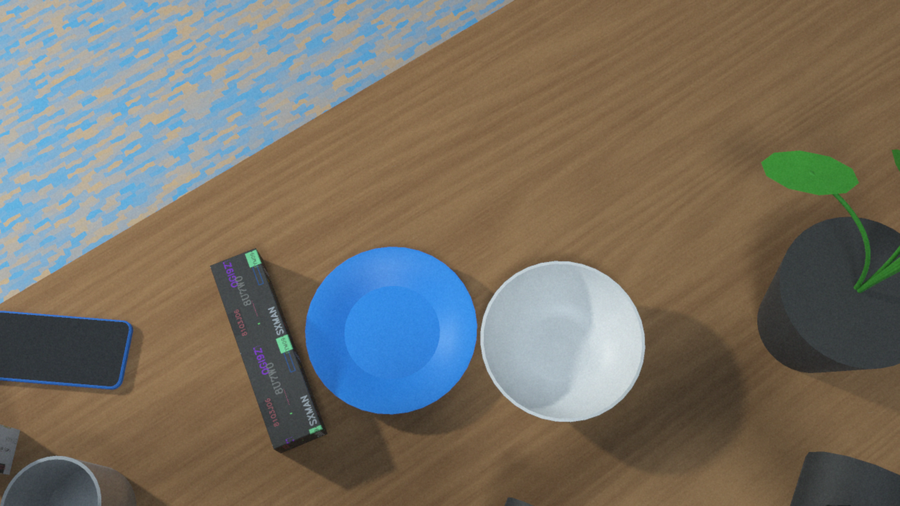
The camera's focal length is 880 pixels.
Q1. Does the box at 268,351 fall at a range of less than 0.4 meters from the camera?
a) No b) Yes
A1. a

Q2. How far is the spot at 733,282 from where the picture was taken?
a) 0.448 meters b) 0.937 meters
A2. b

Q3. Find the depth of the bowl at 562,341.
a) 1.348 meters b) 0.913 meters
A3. b

